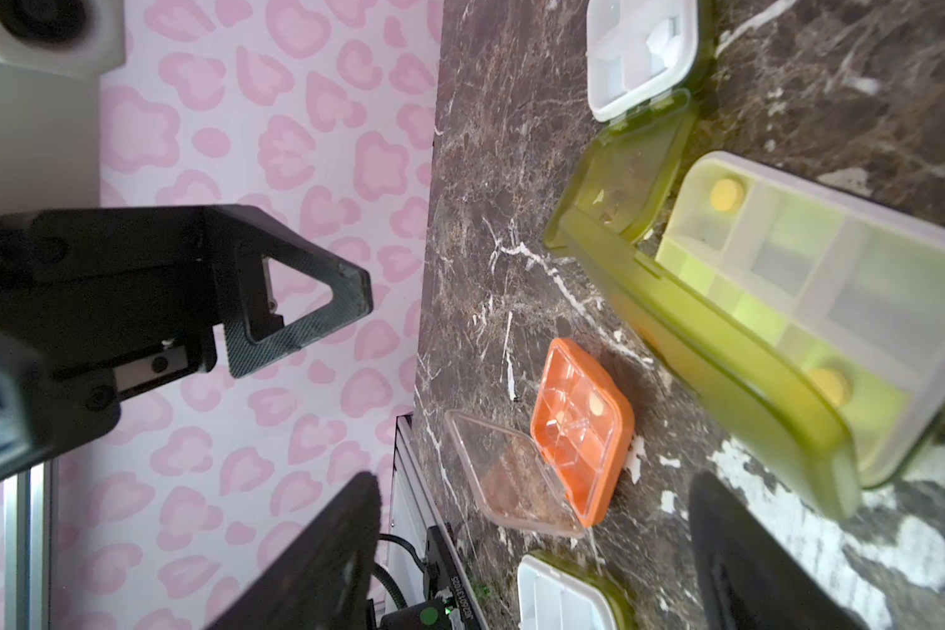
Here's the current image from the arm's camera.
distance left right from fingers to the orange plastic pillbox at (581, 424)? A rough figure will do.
3 cm right
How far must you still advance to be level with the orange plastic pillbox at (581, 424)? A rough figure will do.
10 cm
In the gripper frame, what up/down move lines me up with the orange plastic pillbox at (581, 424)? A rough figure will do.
8 cm down
